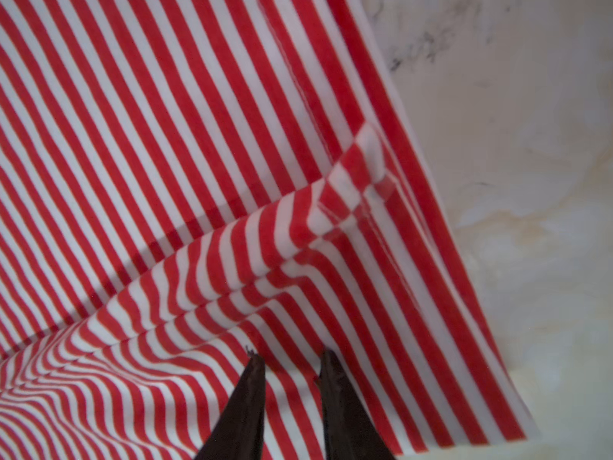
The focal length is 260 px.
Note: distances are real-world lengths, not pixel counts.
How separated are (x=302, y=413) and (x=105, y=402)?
0.096 m

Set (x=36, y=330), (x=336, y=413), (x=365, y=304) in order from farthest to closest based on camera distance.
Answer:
1. (x=36, y=330)
2. (x=365, y=304)
3. (x=336, y=413)

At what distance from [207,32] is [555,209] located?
116 millimetres

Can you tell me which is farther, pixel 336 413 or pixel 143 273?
pixel 143 273

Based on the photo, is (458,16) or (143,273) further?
(143,273)

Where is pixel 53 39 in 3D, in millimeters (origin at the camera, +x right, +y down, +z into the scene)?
(-86, -61, 81)

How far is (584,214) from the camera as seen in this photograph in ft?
0.261

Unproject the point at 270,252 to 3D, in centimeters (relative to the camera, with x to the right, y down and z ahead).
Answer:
(-1.2, 0.7, 8.2)

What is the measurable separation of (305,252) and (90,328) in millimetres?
91

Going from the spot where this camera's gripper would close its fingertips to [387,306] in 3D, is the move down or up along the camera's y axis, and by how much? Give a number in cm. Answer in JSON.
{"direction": "up", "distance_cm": 2.3}

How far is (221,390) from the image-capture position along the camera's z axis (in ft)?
0.356

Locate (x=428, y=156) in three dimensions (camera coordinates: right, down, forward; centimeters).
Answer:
(3.7, -2.1, 8.0)

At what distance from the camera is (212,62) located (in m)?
0.078

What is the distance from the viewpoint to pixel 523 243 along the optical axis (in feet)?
0.273

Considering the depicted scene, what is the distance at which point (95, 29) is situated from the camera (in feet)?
0.259

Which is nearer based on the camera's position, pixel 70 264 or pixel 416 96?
pixel 416 96

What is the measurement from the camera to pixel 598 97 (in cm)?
7.3

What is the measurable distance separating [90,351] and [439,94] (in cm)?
15.7

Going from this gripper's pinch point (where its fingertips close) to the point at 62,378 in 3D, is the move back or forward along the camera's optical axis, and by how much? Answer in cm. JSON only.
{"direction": "forward", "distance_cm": 2.2}

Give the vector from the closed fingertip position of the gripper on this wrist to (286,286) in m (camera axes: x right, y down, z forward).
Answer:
(-0.001, -0.028, -0.005)

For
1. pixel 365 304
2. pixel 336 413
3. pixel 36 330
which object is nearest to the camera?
pixel 336 413

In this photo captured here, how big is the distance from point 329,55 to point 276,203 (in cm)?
4.4

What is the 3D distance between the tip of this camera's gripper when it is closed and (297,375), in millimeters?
7

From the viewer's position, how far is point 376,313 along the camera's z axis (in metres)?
0.090

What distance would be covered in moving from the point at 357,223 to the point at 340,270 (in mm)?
16

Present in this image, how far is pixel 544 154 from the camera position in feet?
0.253

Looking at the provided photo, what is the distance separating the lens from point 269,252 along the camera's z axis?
0.082 metres
